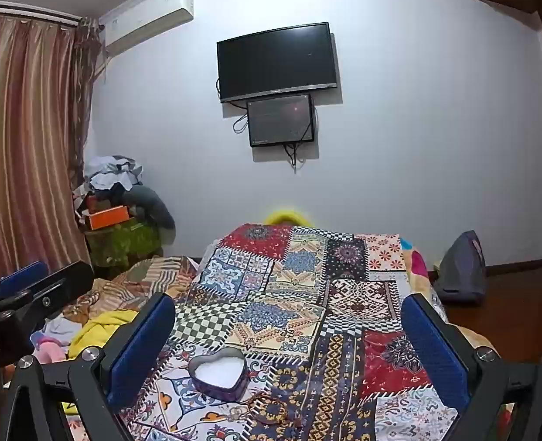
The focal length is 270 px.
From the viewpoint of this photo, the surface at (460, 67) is 118.1 cm away.
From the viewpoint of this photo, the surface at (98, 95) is 191.1 cm away.
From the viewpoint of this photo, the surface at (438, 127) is 134.3 cm away.
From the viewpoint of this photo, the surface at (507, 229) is 134.8 cm away.
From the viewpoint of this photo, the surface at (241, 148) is 171.1 cm away.
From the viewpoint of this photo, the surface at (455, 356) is 6.6 cm away.
